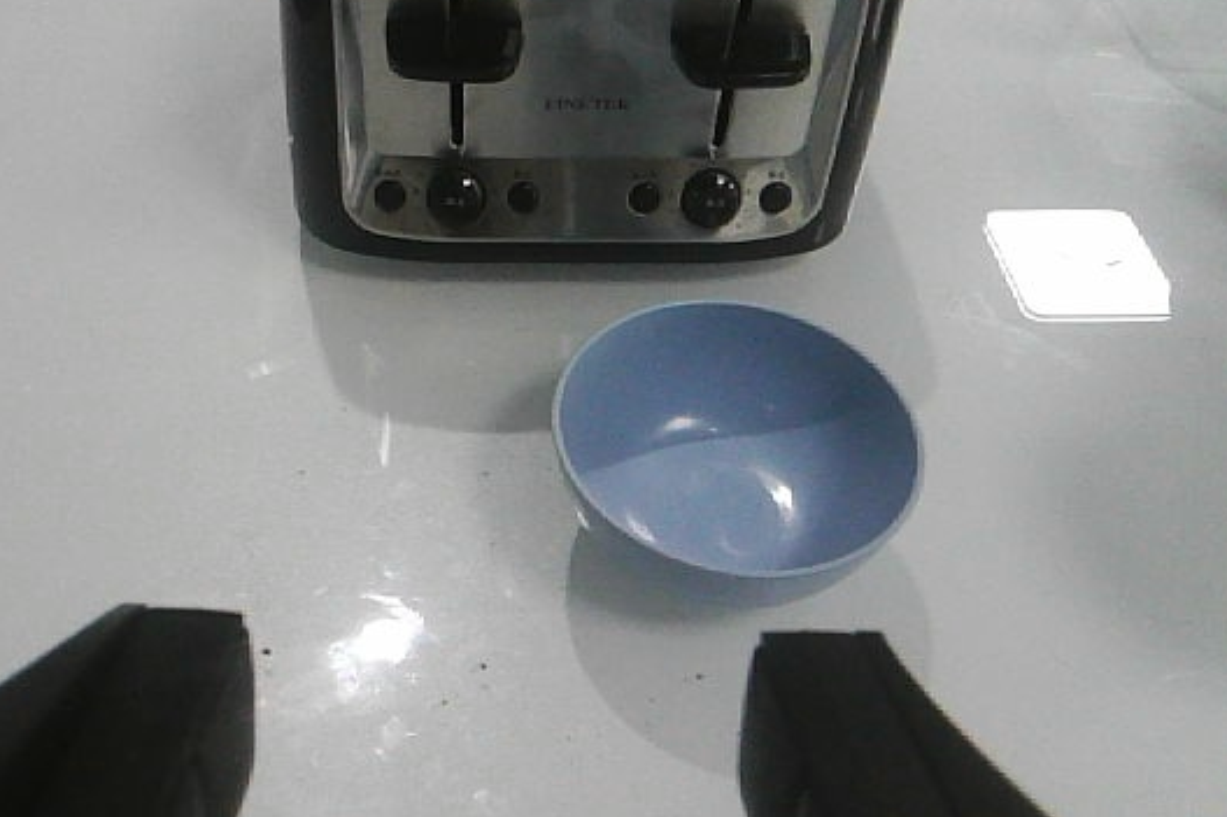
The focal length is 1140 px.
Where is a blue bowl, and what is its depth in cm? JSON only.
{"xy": [741, 438], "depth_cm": 47.4}
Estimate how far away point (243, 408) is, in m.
0.487
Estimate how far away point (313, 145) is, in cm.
49.5
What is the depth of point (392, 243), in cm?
52.7
